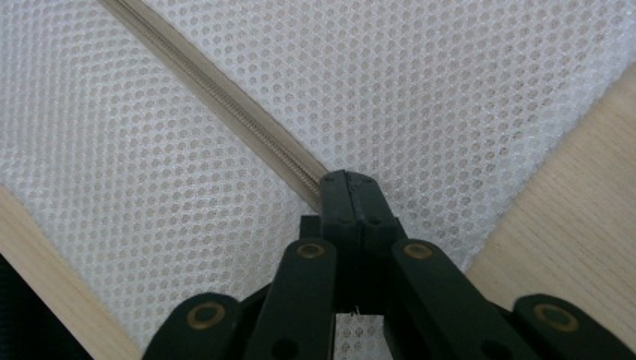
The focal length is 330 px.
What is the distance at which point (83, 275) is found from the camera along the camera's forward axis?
123 millimetres

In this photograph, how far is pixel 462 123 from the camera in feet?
0.363

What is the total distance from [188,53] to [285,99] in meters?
0.042

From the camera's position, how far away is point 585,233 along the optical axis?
0.334ft

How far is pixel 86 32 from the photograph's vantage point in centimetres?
12.8

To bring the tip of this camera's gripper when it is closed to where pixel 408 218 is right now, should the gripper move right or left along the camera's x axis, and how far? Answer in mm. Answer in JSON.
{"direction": "right", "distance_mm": 18}

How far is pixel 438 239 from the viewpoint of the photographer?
0.308 ft

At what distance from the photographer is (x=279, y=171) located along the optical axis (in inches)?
4.55

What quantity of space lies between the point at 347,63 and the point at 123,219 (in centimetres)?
10.1

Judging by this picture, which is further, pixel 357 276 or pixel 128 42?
pixel 128 42

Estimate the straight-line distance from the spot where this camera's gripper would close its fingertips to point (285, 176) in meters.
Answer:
0.021

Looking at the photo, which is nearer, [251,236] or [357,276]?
[357,276]

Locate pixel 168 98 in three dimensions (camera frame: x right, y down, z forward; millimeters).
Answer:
(-56, -31, 123)

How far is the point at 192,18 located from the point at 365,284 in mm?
114

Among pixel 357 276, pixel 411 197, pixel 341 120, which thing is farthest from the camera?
pixel 341 120

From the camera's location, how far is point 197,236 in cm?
11.9

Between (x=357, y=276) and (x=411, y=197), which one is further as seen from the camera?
(x=411, y=197)

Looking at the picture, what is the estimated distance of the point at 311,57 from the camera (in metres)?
0.117

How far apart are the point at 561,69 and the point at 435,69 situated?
0.040 meters

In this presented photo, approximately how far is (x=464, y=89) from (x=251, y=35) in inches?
3.09

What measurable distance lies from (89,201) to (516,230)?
154 mm

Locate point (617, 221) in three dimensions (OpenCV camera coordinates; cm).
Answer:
(9.3, 1.3, 10.1)

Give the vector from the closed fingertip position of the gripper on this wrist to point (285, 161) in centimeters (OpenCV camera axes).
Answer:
(-2.0, -1.3, 0.4)

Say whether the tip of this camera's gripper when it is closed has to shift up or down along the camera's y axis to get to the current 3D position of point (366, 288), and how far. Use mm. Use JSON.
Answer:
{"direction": "down", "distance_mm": 18}

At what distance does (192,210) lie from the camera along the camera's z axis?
11.9 cm

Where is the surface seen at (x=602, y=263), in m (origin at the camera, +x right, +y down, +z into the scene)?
(0.089, 0.026, 0.101)

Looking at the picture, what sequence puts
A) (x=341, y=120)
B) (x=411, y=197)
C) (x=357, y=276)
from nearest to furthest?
(x=357, y=276) < (x=411, y=197) < (x=341, y=120)
